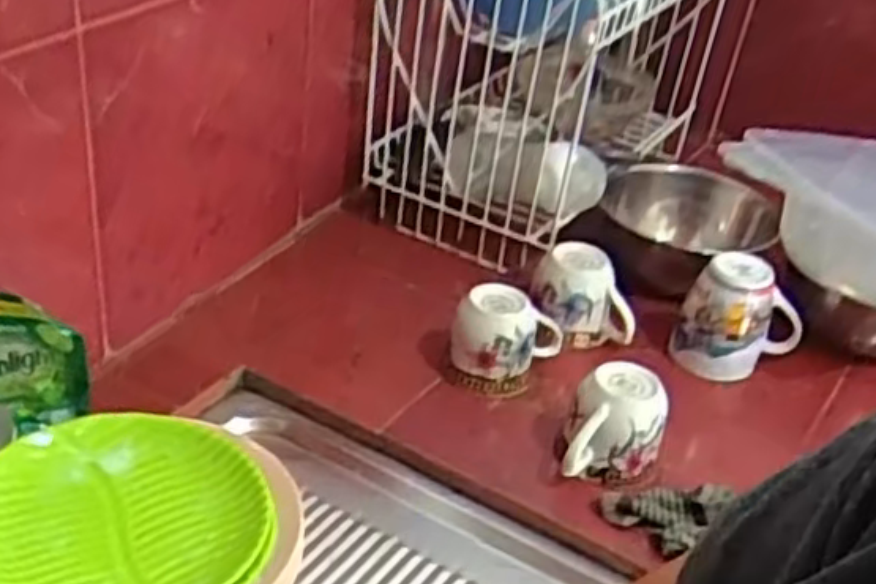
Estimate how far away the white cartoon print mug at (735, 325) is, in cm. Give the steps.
Opposite edges: (671, 332), (803, 332)
Real size ~ 12.1 cm
Apparent size = 803 - 671 = 132 px
Focal length ~ 1030 px
Distance from the camera = focal length * real size / apparent size = 1030 * 12.1 / 132 = 94.4 cm
